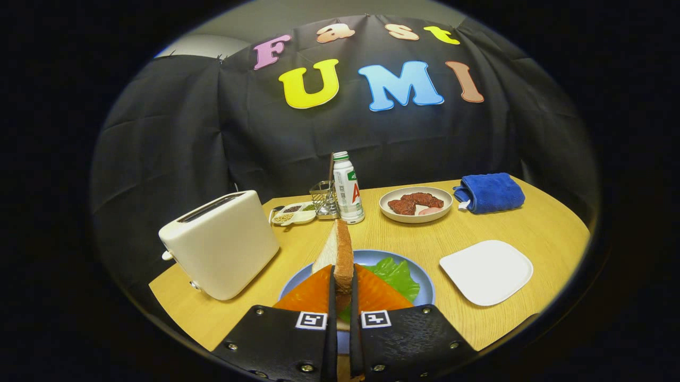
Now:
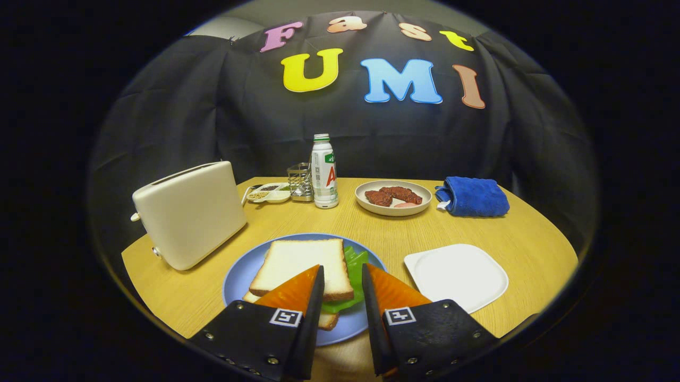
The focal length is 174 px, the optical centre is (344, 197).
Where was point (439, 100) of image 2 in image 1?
[440, 99]
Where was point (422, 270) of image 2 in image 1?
[457, 270]
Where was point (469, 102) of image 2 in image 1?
[468, 98]
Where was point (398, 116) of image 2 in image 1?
[405, 121]
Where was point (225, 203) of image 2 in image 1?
[257, 232]
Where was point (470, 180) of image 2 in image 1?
[485, 177]
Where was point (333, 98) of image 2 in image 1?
[339, 111]
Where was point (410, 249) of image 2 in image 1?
[442, 252]
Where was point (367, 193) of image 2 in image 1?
[391, 203]
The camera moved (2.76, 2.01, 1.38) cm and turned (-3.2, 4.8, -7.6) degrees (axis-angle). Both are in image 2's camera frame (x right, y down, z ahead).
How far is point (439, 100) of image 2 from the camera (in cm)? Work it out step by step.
In image 1: (440, 99)
Lens distortion: too large to triangulate
Estimated depth ≈ 58.4 cm
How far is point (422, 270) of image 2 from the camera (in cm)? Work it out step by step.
In image 1: (457, 270)
Lens distortion: too large to triangulate
Estimated depth ≈ 20.7 cm
